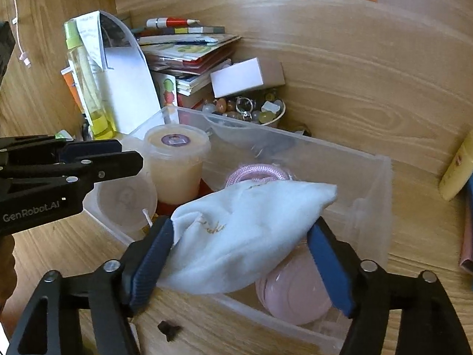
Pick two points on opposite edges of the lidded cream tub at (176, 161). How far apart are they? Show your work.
True span ≈ 8.5 cm
Edge pixels: (159, 202), (181, 124)
Apparent span = √((181 − 159)² + (202 − 124)²) = 81 px
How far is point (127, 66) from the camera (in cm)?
25.4
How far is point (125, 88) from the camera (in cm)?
28.7
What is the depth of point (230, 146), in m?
0.258
